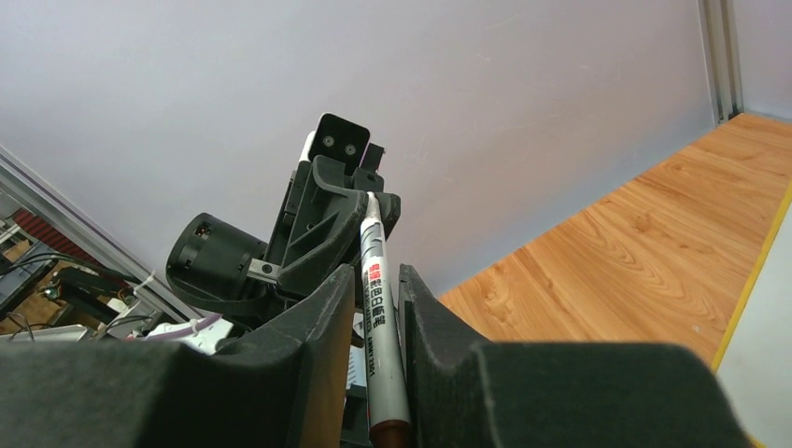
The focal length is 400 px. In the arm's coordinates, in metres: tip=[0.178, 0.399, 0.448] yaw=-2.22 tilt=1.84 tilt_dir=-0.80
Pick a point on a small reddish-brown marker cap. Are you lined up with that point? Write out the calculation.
Small reddish-brown marker cap: at (391, 427)
Where the gripper would land if lowered straight down: (376, 274)
Gap right in the image ≈ 0.009 m
Gap up in the image ≈ -0.065 m
Image right, in the arm's axes = (cos(yaw), sin(yaw)) = (cos(-2.22), sin(-2.22)) = (-0.605, -0.797)
Image up, in the arm's axes = (-sin(yaw), cos(yaw)) = (0.797, -0.605)
Move = gap right × image right + gap up × image up = 0.009 × (-0.605, -0.797) + (-0.065) × (0.797, -0.605) = (-0.057, 0.032) m
Target = tip + move = (0.178, 0.399) + (-0.057, 0.032) = (0.121, 0.431) m
Distance to move = √((-0.057)² + 0.032²) = 0.065 m
Lined up (within 0.02 m)? 0.065 ≥ 0.02, so no
